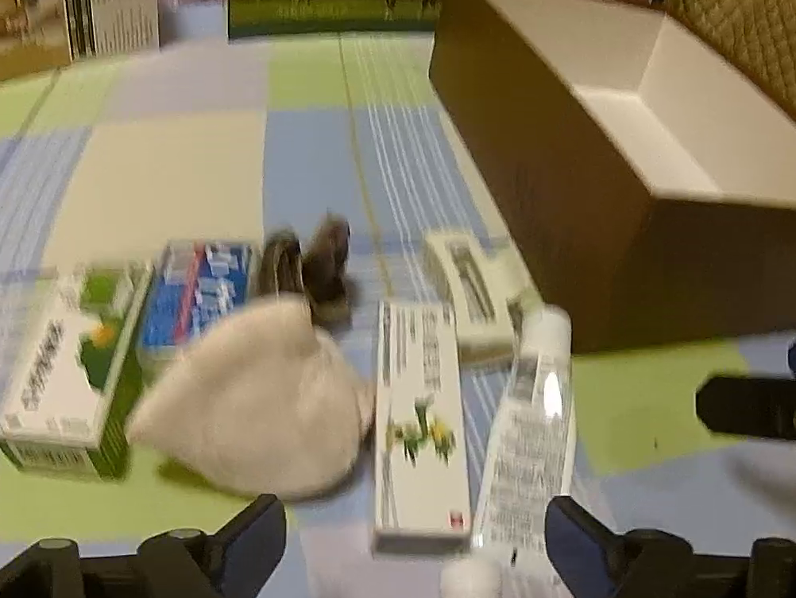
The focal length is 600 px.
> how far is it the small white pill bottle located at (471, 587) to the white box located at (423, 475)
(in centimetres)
approx. 5.1 cm
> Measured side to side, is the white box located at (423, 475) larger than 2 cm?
yep
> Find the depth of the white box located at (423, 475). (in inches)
approx. 9.5 in
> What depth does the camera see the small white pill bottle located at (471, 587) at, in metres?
approx. 0.216 m
